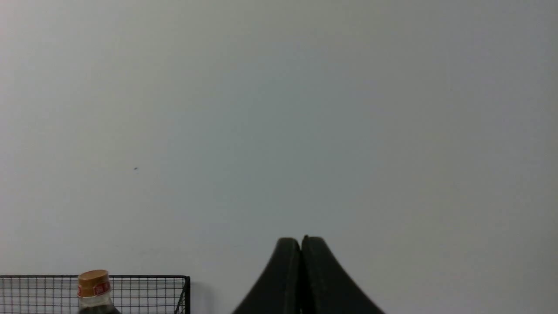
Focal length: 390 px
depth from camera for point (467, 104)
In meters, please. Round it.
0.58
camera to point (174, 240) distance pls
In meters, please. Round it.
0.59
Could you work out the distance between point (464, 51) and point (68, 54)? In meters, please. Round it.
0.57
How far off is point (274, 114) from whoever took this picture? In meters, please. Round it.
0.58
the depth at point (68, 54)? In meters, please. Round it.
0.57
